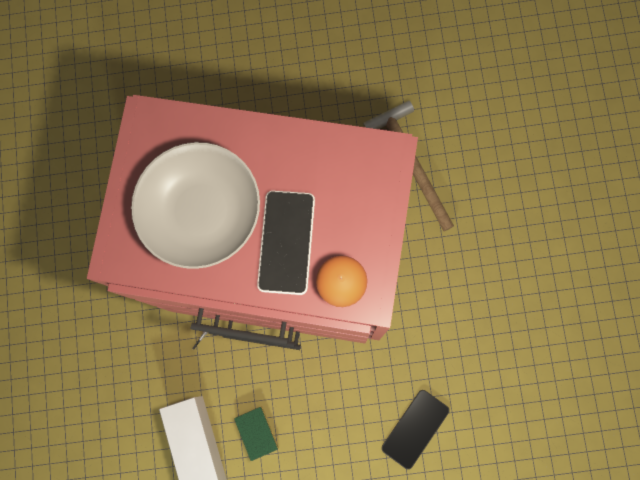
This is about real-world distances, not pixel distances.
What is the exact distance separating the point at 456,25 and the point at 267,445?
0.981 m

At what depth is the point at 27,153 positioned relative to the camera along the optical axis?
1.579m

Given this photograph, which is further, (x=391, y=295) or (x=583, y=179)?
(x=583, y=179)

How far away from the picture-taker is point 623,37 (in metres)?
1.565

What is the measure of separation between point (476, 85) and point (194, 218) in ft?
2.543

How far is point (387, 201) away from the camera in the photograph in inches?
42.30

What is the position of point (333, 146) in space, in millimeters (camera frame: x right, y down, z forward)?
(20, -142, 1094)

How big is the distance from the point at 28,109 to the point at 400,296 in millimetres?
915

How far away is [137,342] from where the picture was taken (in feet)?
4.901

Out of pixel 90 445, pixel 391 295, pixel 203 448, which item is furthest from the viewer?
pixel 90 445

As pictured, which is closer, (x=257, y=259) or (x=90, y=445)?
(x=257, y=259)

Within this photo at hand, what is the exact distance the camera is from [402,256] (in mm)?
1501

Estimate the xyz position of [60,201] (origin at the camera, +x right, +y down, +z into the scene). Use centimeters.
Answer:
(-56.0, -8.3, 155.6)

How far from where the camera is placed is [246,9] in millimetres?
1617

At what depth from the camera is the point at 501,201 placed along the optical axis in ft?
4.961

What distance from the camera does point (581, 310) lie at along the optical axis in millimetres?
1465

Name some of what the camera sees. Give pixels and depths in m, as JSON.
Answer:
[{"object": "sponge", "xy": [256, 433], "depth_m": 1.426}, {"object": "phone", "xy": [415, 429], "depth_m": 1.429}]

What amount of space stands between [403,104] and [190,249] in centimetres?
67.0
